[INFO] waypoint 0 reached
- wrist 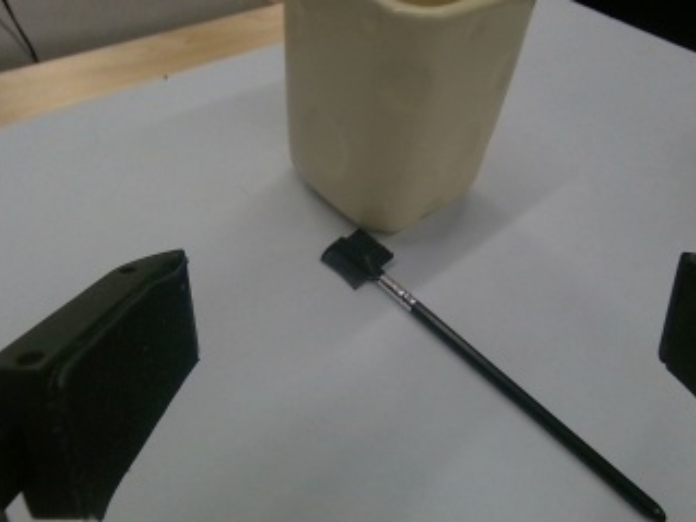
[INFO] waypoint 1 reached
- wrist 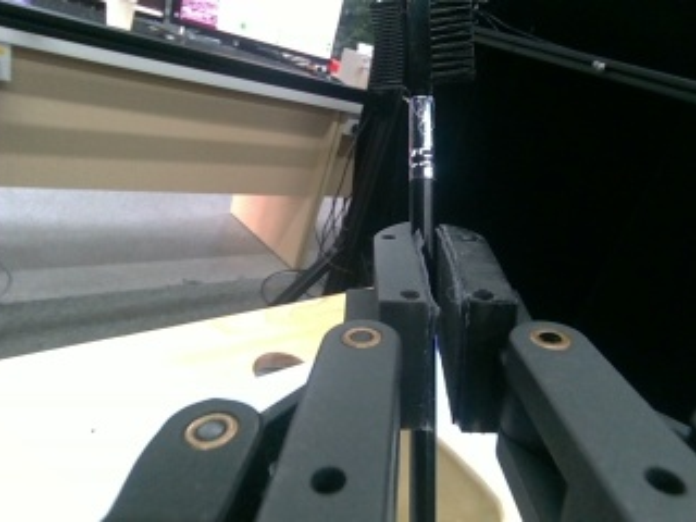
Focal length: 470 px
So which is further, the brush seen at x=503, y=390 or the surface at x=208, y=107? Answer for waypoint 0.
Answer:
the surface at x=208, y=107
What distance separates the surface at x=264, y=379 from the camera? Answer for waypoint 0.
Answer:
7.2 in
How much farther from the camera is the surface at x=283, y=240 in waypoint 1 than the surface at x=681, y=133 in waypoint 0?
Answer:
66.6 in
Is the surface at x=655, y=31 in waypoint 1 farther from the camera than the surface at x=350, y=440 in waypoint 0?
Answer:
yes
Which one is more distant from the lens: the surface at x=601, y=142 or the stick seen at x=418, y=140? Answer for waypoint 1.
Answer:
the surface at x=601, y=142
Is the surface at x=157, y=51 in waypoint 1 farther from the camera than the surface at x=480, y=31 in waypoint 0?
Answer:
yes
